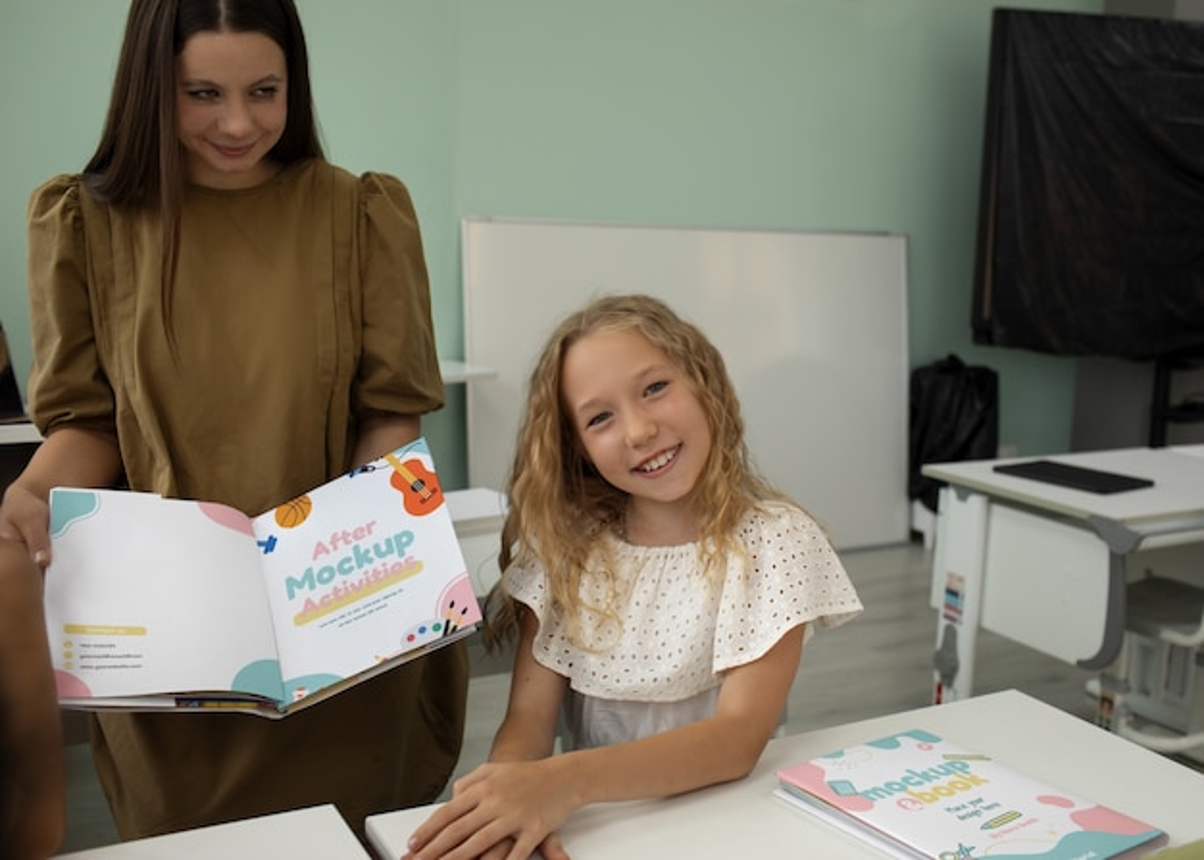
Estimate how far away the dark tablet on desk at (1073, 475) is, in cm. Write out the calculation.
Endpoints: (993, 468), (1154, 485)
Actual size ≈ 37.6 cm
Size in pixels = sqrt((1154 - 993)^2 + (485 - 468)^2) = 162 px
Focal length ≈ 1150 px
Depth = focal length * actual size / size in pixels = 1150 * 37.6 / 162 = 266.9 cm
